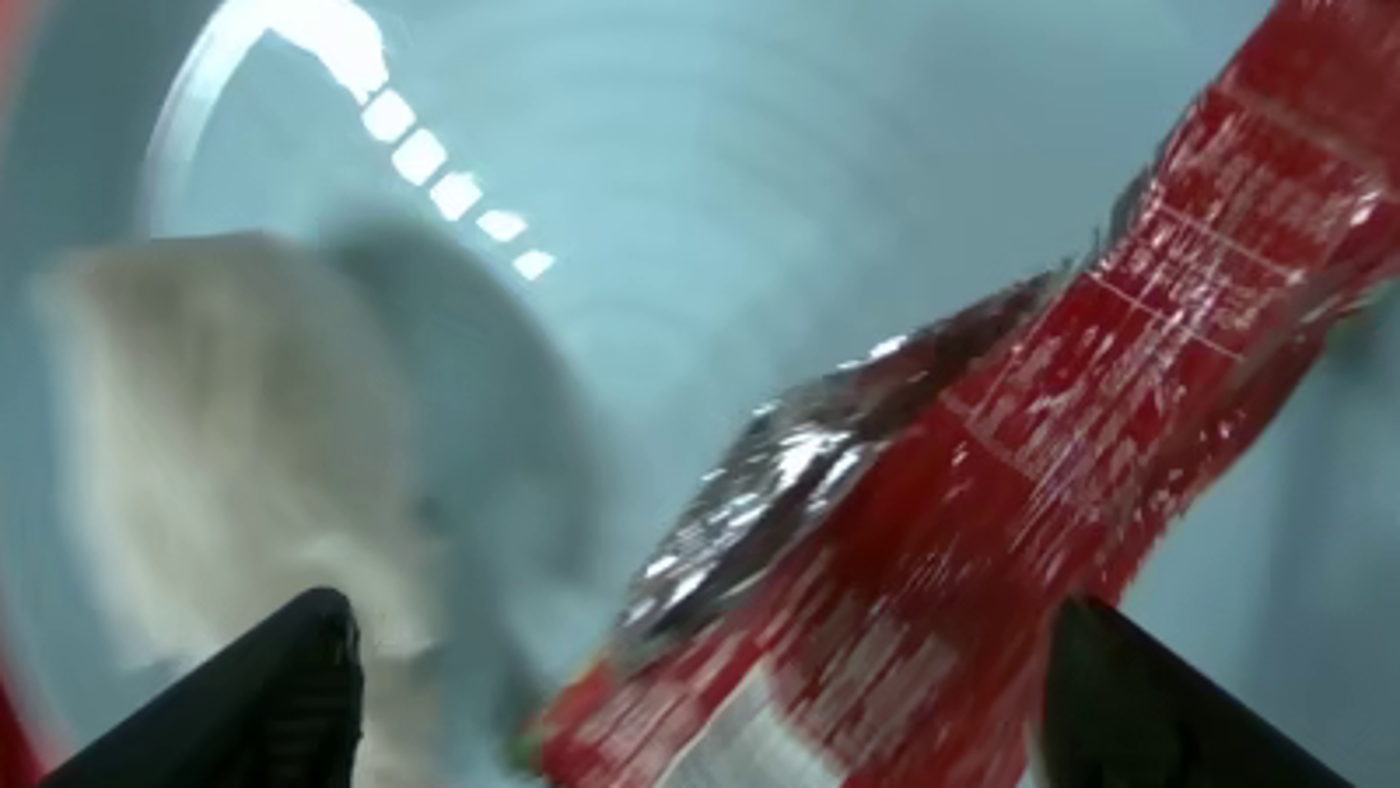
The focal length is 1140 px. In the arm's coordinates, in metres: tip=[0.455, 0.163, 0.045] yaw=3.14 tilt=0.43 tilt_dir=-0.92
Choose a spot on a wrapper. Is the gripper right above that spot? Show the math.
Wrapper: pixel (792, 723)
Going straight down, the gripper lands at: (767, 537)
Offset right in the image ≈ 0.003 m
Offset up in the image ≈ -0.021 m
Image right, in the arm's axes = (cos(yaw), sin(yaw)) = (cos(3.14), sin(3.14)) = (-1.000, 0.002)
Image up, in the arm's axes = (-sin(yaw), cos(yaw)) = (-0.002, -1.000)
Move = offset right × image right + offset up × image up = 0.003 × (-1.000, 0.002) + (-0.021) × (-0.002, -1.000) = (-0.003, 0.021) m
Goal = tip + move = (0.455, 0.163) + (-0.003, 0.021) = (0.452, 0.184) m
Length of the move = √((-0.003)² + 0.021²) = 0.021 m
Lined up (within 0.02 m)? 0.021 ≥ 0.02, so no
